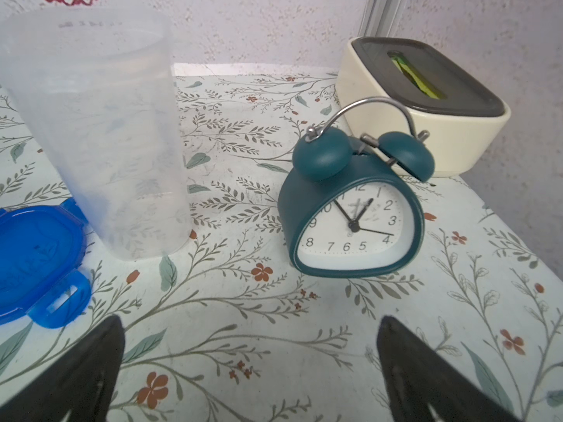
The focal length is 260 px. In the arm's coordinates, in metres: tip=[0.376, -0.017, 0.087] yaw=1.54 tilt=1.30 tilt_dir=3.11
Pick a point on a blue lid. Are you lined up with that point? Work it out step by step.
Blue lid: at (7, 274)
Spot straight below the gripper: (249, 391)
Offset right in the picture: about -0.173 m
Offset up in the picture: about 0.058 m
Picture right, in the arm's axes = (cos(yaw), sin(yaw)) = (cos(1.54), sin(1.54)) = (0.031, 1.000)
Picture up, in the arm's axes = (-sin(yaw), cos(yaw)) = (-1.000, 0.031)
Move = offset right * picture right + offset up * picture up = -0.173 * (0.031, 1.000) + 0.058 * (-1.000, 0.031) = (-0.063, -0.171) m
Target = tip + move = (0.376, -0.017) + (-0.063, -0.171) = (0.313, -0.188) m
Distance to move = sqrt((-0.063)^2 + (-0.171)^2) = 0.182 m
Lined up (within 0.02 m)? 0.182 >= 0.02, so no
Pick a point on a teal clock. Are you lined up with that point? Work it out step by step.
Teal clock: at (349, 207)
Spot straight below the gripper: (249, 391)
Offset right in the picture: about 0.059 m
Offset up in the picture: about 0.074 m
Picture right, in the arm's axes = (cos(yaw), sin(yaw)) = (cos(1.54), sin(1.54)) = (0.031, 1.000)
Picture up, in the arm's axes = (-sin(yaw), cos(yaw)) = (-1.000, 0.031)
Move = offset right * picture right + offset up * picture up = 0.059 * (0.031, 1.000) + 0.074 * (-1.000, 0.031) = (-0.072, 0.061) m
Target = tip + move = (0.376, -0.017) + (-0.072, 0.061) = (0.304, 0.044) m
Distance to move = sqrt((-0.072)^2 + 0.061^2) = 0.094 m
Lined up (within 0.02 m)? 0.094 >= 0.02, so no
